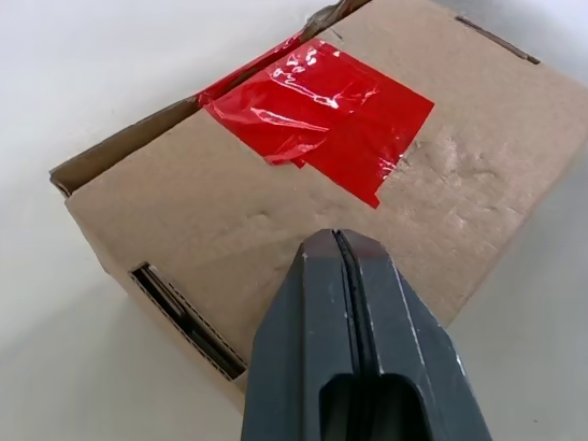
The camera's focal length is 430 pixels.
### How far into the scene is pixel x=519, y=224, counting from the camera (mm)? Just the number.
113

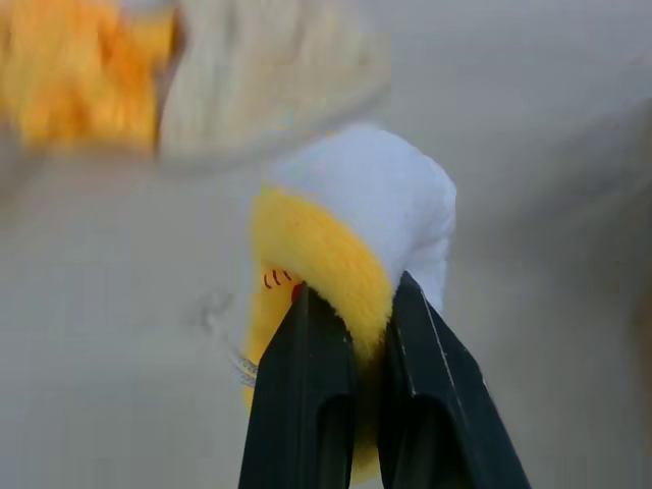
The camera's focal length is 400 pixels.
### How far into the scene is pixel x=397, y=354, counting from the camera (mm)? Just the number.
61

